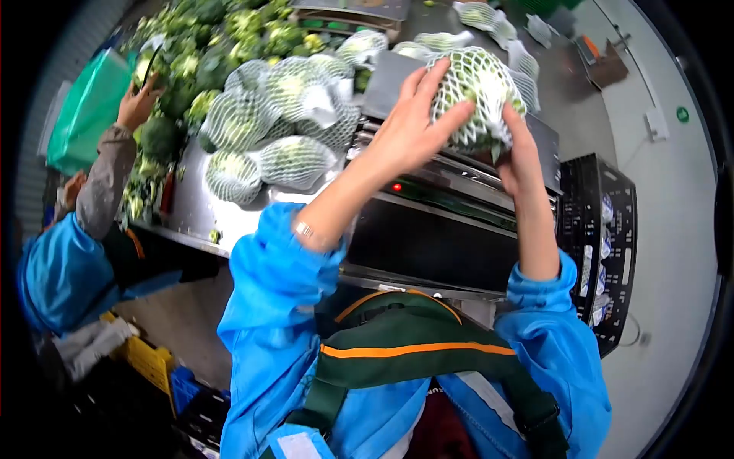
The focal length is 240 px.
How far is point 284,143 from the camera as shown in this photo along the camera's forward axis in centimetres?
44.2

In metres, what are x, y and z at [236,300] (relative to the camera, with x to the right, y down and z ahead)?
(-0.140, 0.079, 0.200)

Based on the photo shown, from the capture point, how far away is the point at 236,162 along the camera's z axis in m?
0.421

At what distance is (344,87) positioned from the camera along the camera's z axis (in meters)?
0.454

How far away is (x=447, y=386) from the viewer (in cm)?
17.2

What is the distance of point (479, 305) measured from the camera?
3.851ft

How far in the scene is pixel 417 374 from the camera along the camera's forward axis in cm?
17.3

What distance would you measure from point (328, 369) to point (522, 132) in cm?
32.1

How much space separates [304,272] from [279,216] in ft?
0.252

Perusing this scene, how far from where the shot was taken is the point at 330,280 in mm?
261

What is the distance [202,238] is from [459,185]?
0.656 metres

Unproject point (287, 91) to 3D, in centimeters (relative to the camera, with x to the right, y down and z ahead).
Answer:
(-16.8, -25.1, 37.7)

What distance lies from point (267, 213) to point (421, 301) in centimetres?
33.3

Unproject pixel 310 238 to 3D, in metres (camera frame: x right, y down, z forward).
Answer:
(-0.064, 0.015, 0.226)

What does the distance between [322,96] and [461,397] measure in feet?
1.615

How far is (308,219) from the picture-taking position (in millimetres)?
235

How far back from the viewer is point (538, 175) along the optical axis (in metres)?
0.225
